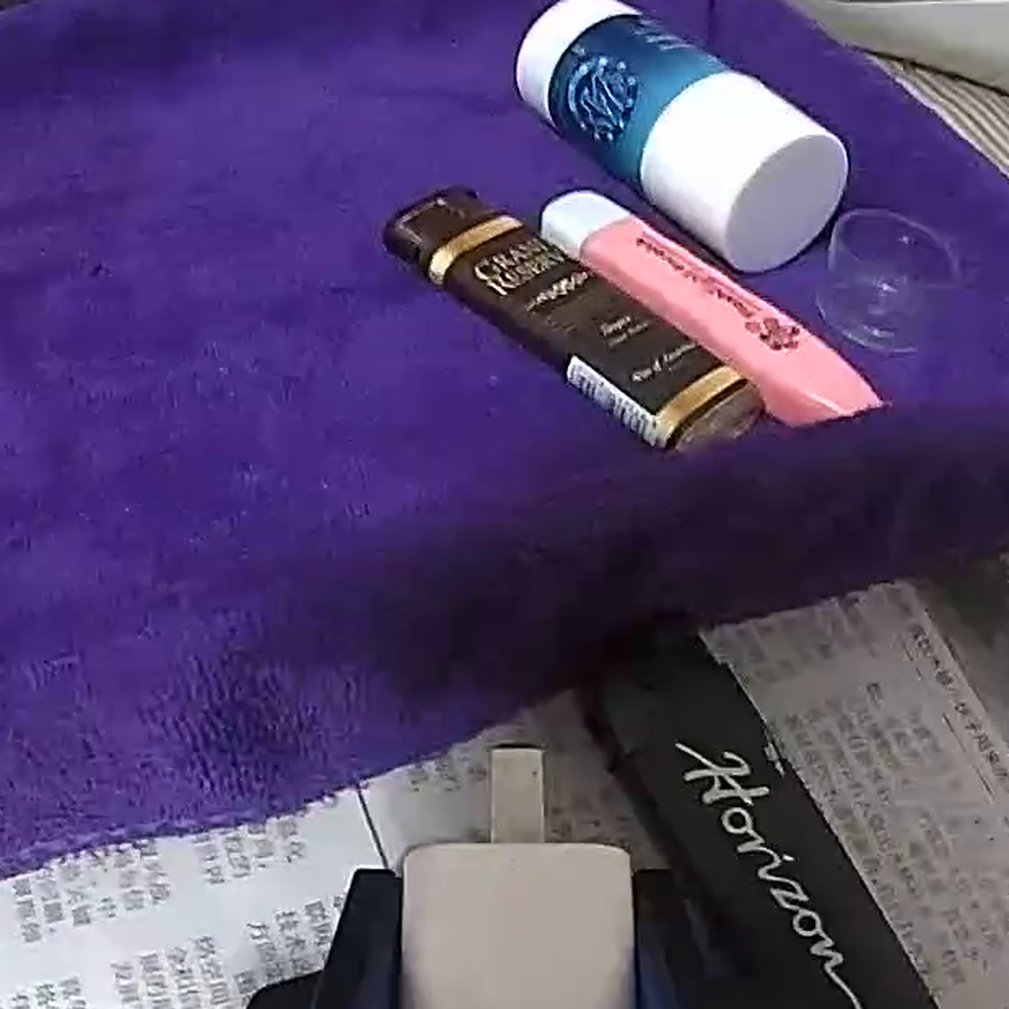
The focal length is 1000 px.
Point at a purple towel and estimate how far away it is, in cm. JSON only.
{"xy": [200, 329], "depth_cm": 17.7}
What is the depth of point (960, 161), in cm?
18.0
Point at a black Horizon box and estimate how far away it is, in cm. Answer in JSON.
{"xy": [770, 882], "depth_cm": 12.2}
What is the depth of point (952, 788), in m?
0.144
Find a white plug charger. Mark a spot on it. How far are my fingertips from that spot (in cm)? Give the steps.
Where the fingertips would meet: at (509, 907), depth ~ 13.1 cm
White plug charger: at (513, 972), depth ~ 10.4 cm
Forward = object depth - fingertip depth = 10.4 - 13.1 = -2.7 cm
Right of the fingertips ~ 0.0 cm
Down from the fingertips ~ 0.0 cm
Straight-line distance = sqrt(forward**2 + right**2 + down**2) = sqrt((-2.7)**2 + 0.0**2 + 0.0**2) = 2.7 cm
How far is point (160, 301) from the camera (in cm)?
18.2
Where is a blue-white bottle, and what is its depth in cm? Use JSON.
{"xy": [672, 109], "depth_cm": 17.9}
